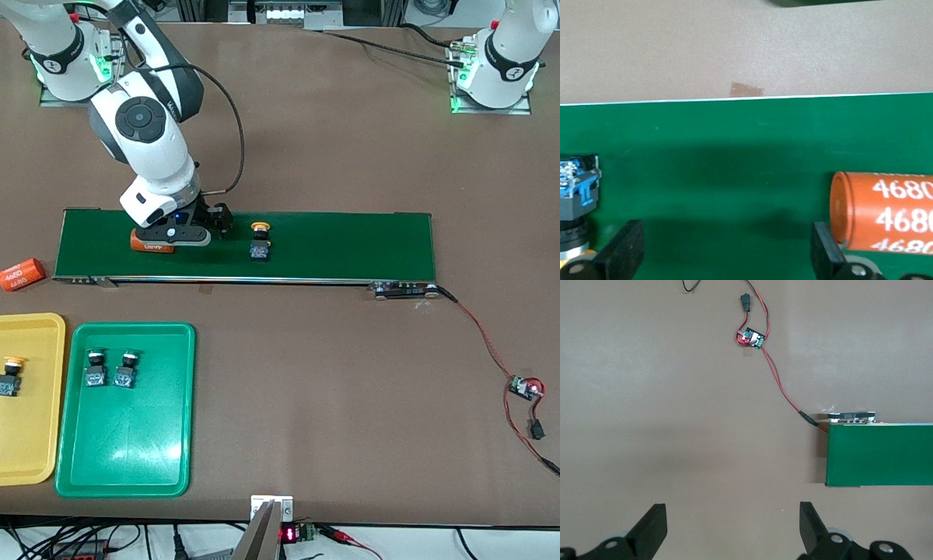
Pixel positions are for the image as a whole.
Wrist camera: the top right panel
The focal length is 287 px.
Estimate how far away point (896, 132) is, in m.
0.183
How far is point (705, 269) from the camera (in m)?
0.199
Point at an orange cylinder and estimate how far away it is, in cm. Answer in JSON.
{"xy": [909, 214], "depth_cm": 15.1}
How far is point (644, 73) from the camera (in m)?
0.265
